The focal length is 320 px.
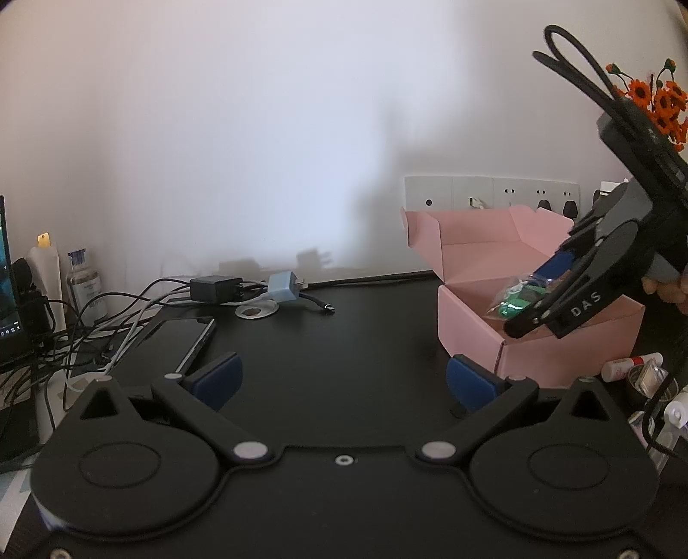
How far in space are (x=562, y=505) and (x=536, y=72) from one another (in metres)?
0.735

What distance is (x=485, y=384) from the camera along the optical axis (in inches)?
3.73

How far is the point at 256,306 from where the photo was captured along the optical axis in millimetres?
416

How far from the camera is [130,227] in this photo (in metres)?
0.452

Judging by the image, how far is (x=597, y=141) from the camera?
529mm

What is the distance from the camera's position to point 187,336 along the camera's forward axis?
31.5 cm

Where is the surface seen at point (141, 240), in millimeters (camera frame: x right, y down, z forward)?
(-344, -67, 462)

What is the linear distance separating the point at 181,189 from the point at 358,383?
409mm

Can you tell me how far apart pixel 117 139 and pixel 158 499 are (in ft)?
1.900

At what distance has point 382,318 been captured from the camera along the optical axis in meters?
0.367

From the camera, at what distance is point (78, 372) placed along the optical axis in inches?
10.76

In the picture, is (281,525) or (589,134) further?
(589,134)

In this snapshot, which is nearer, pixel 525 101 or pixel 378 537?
pixel 378 537

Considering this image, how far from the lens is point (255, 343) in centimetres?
32.7

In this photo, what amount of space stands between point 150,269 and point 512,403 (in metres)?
0.556

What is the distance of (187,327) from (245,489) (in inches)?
13.15

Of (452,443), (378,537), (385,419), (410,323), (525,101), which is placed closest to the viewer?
(378,537)

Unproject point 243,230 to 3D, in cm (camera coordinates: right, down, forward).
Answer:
(-16.1, -7.9, 48.9)

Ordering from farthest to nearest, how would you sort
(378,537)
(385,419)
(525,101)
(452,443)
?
(525,101) → (385,419) → (452,443) → (378,537)

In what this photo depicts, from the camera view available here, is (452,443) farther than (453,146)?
No

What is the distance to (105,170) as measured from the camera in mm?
416

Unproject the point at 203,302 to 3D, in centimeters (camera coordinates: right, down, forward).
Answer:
(-19.7, 3.0, 41.7)

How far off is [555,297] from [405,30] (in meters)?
0.512
